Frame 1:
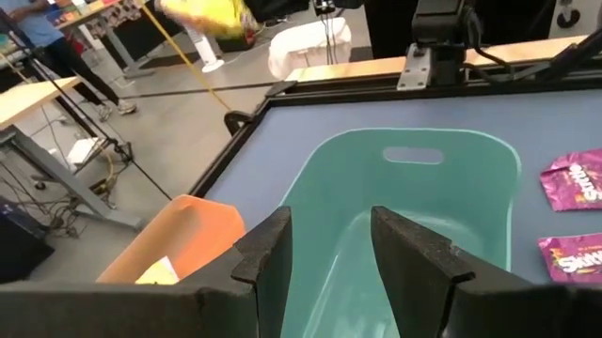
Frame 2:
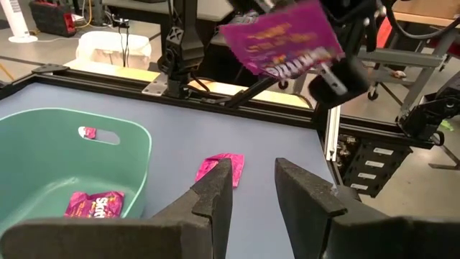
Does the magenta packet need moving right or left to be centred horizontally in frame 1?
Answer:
Left.
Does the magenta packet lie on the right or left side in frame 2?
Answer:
Left.
